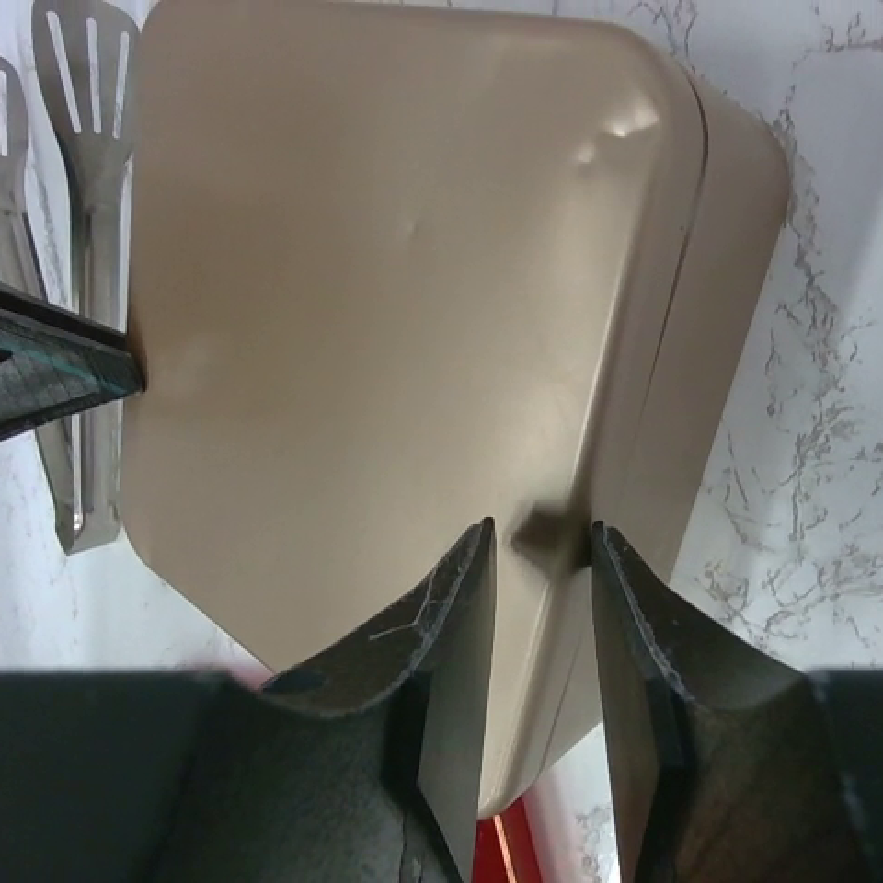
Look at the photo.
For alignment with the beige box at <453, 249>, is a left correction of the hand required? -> Yes.
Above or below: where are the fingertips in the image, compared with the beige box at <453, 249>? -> Below.
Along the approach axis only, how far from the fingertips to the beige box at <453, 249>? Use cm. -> 4.7
